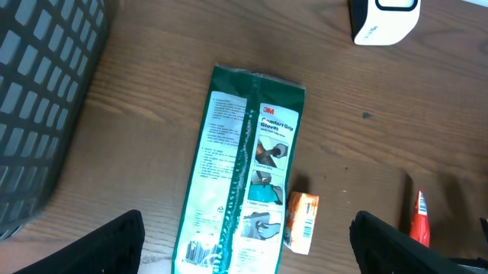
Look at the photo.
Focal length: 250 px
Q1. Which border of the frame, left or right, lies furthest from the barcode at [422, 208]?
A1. left

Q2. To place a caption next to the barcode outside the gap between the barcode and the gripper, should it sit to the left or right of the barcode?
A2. right

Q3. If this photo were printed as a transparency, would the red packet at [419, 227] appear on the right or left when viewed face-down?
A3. left

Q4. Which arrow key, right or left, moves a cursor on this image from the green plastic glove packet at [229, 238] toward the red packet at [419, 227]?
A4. right

